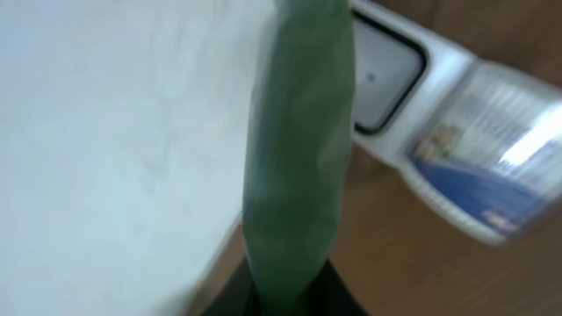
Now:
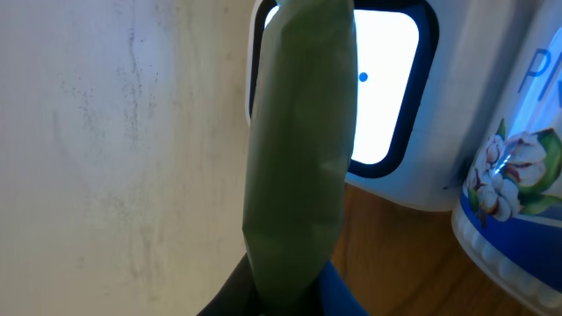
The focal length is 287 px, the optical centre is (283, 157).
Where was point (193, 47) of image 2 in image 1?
[262, 14]
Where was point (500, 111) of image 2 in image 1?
[441, 120]
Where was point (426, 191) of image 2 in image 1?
[390, 154]
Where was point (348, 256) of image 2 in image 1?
hidden
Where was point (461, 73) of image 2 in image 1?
[430, 96]
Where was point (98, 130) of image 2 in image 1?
[179, 48]
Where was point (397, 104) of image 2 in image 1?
[393, 101]
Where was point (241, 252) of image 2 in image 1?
[224, 180]
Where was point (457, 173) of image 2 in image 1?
[409, 147]
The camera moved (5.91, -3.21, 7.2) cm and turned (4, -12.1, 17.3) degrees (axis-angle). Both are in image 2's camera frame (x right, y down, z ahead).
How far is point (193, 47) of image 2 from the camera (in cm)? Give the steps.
Same point in image 1: (262, 14)
Lens distortion: small
With the camera's turn undone = (262, 14) rotated by (-4, 12.1, -17.3) degrees = (284, 42)
Parallax in x = 284 - 193 = 91 px
Pixels from centre = 284 - 283 = 1 px
Depth = (focal length * move right - pixels from centre * move ahead) / parallax = (287 * 5.91 - 1 * 7.2) / 91 = (1696.17 - 7.2) / 91 = 1688.97 / 91 = 18.6 cm
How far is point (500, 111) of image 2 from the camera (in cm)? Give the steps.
Same point in image 1: (441, 120)
Lens distortion: small
With the camera's turn undone = (441, 120) rotated by (-4, 12.1, -17.3) degrees = (509, 75)
Parallax in y = 75 - 111 = -36 px
Pixels from centre = 75 - 157 = -82 px
Depth = (focal length * move down - pixels from centre * move ahead) / parallax = (287 * (-3.21) - (-82) * 7.2) / (-36) = (-921.27 - (-590.4)) / (-36) = -330.87 / (-36) = 9.2 cm
